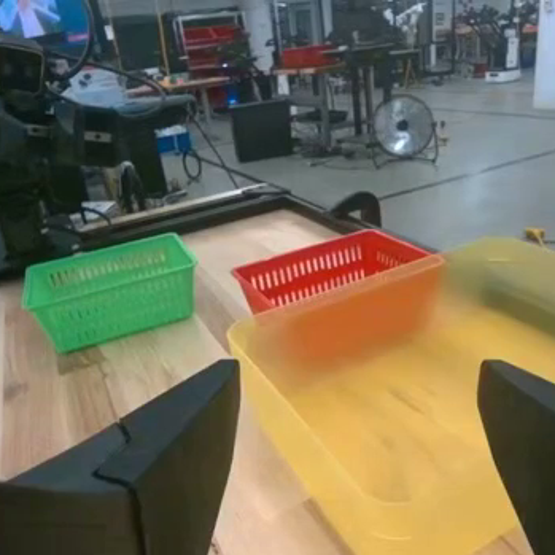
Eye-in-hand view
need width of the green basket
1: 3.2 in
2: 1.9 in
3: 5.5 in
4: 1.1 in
3

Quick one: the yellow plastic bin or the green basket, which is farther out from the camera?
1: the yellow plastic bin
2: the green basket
2

